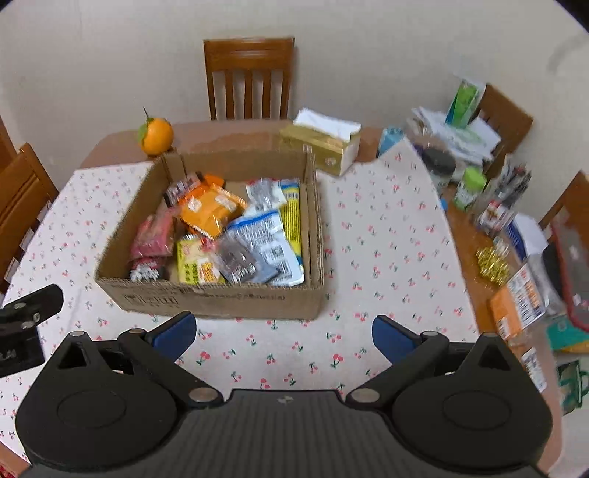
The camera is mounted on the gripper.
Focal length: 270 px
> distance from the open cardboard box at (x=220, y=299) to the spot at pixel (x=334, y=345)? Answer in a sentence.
Taking depth into account, the open cardboard box at (x=220, y=299) and the spot at pixel (x=334, y=345) are 141 millimeters apart.
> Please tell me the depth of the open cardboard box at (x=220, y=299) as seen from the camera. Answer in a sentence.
The range from the camera to the open cardboard box at (x=220, y=299) is 274 millimeters.
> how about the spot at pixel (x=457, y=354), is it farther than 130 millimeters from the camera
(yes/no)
No.
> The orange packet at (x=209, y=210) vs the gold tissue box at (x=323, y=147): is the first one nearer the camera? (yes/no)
Yes.
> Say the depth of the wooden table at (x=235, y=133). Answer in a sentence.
The wooden table at (x=235, y=133) is at a depth of 584 millimeters.
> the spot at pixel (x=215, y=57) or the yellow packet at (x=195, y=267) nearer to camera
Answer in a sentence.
Of the two, the spot at pixel (x=215, y=57) and the yellow packet at (x=195, y=267), the one nearest the camera is the yellow packet at (x=195, y=267).
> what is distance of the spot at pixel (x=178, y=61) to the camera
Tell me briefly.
The spot at pixel (x=178, y=61) sits 969 millimeters from the camera.
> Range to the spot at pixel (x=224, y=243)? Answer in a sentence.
In camera coordinates, the spot at pixel (x=224, y=243) has a depth of 333 millimeters.
